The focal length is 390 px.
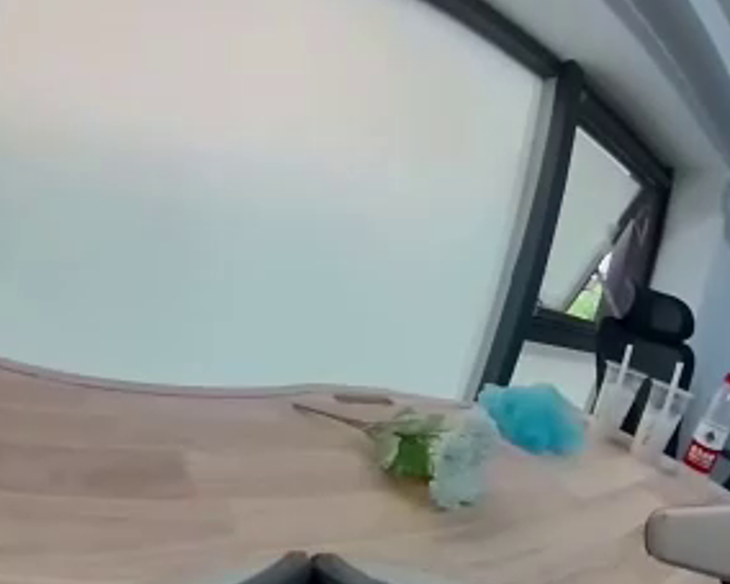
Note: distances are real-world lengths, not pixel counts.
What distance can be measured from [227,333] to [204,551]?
2.265 feet

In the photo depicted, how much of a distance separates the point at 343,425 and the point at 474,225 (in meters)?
0.871

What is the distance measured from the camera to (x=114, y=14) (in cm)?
63.6

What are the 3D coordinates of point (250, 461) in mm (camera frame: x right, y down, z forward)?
(-115, 173, 358)

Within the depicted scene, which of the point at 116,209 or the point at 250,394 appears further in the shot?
the point at 116,209

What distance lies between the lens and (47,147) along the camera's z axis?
61.8 cm

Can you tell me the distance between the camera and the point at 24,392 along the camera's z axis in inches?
13.12

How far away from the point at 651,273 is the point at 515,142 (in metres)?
1.064

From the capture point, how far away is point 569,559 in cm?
32.3

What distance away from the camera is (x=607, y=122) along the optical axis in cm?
138.2

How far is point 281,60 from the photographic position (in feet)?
2.731

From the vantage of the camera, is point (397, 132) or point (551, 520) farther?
point (397, 132)

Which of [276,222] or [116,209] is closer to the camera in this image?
[116,209]

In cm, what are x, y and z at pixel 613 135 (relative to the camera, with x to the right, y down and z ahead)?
(98.4, -63.5, 142.9)

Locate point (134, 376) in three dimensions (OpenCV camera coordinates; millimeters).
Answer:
(-525, 185, 775)

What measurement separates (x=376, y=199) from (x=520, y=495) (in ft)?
2.535

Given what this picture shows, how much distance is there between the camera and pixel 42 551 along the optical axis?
161 mm

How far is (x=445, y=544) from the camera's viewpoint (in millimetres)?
310

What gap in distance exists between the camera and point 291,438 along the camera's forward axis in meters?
0.435

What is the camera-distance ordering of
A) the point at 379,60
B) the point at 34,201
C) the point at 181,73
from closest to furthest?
the point at 34,201 < the point at 181,73 < the point at 379,60

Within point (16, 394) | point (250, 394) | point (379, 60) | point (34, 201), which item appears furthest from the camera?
point (379, 60)

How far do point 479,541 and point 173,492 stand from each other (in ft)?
0.950

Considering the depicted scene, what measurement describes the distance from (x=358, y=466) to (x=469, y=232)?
3.047 feet
